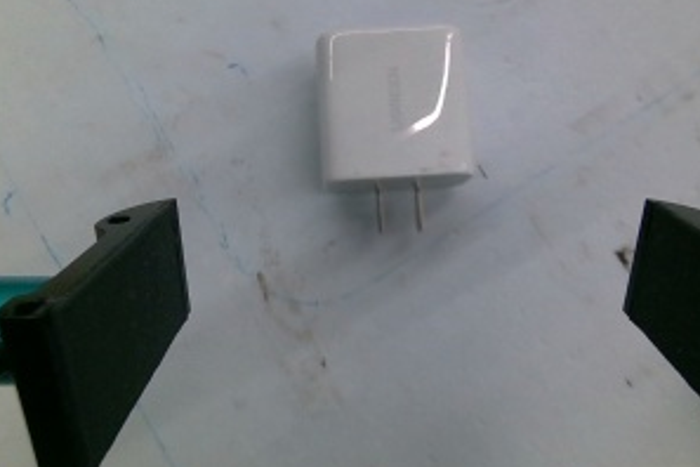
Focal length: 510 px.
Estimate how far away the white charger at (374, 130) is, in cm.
15.3
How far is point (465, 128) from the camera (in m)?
0.153
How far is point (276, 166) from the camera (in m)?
0.179
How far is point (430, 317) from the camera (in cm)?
17.4
